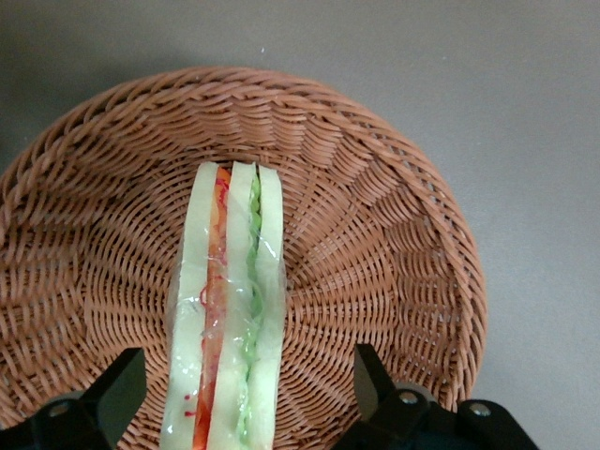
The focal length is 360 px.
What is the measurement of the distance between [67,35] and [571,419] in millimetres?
454

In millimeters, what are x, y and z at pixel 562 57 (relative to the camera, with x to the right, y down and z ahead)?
(168, -111, 234)

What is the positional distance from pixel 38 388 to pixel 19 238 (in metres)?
0.098

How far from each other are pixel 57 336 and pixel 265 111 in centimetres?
19.8

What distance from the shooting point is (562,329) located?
0.272 m

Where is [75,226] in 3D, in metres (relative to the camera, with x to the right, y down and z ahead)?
(-0.141, -0.002, 0.224)

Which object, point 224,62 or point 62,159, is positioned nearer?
point 62,159

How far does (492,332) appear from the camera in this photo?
0.891ft

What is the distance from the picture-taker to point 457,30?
229 mm

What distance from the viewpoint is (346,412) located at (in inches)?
10.26

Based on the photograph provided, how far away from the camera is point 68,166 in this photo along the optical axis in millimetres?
194

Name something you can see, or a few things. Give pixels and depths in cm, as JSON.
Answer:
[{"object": "basket", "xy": [375, 243], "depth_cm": 23.9}, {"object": "sandwich", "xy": [229, 309], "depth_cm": 15.9}]

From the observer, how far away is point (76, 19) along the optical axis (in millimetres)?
221

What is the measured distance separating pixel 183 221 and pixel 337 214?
9.8 centimetres

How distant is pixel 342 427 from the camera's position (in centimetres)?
25.9

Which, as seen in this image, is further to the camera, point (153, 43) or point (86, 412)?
point (153, 43)

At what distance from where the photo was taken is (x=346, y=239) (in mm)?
235

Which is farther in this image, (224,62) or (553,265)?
(553,265)
